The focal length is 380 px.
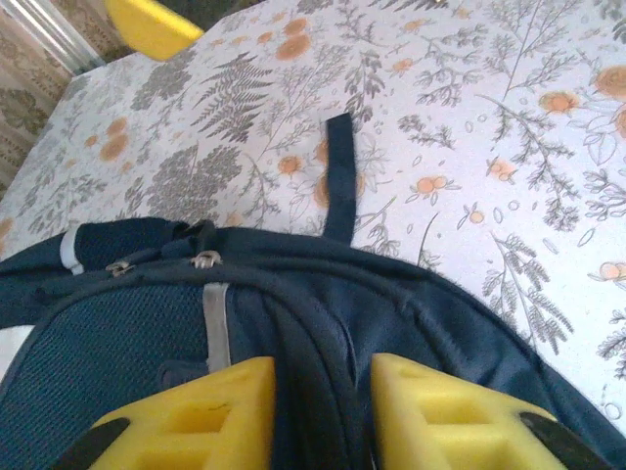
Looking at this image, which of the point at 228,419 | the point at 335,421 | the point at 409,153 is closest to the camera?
the point at 228,419

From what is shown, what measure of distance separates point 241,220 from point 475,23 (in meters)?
0.268

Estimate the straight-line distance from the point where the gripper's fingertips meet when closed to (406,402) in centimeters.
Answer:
3.0

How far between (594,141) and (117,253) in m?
0.310

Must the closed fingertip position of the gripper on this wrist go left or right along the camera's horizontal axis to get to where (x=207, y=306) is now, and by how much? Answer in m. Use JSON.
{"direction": "left", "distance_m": 0.040}

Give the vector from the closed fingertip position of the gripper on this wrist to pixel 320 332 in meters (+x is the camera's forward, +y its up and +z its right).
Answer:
(0.012, 0.007, -0.001)

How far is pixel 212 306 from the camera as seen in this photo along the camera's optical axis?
13.3cm

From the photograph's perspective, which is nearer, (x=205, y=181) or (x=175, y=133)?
(x=205, y=181)

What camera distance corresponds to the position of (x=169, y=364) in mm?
132

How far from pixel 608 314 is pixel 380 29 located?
32.1 centimetres

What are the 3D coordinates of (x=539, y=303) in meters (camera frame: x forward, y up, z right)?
(0.200, -0.036, 0.118)

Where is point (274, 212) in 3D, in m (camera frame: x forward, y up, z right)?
(0.301, 0.018, -0.033)

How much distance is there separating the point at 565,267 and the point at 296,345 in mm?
171

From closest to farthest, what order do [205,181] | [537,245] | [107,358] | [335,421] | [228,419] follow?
[228,419], [335,421], [107,358], [537,245], [205,181]

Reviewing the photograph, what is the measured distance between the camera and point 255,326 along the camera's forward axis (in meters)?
0.124

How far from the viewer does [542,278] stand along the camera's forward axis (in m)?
0.206

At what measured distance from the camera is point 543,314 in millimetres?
196

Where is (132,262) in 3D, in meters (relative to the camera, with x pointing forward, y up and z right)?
(0.208, -0.015, -0.101)

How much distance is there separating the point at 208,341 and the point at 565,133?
252mm

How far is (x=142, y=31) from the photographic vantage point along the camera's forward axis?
0.124 metres

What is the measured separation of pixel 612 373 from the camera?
17.3 cm

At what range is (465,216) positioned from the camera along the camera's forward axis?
0.241 meters

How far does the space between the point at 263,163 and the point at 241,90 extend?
0.124 meters

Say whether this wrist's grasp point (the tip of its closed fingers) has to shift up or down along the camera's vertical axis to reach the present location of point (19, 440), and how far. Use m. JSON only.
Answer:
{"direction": "down", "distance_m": 0.037}

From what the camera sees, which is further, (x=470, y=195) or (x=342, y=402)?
(x=470, y=195)

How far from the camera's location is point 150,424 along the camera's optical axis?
0.063m

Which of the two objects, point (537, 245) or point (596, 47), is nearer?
point (537, 245)
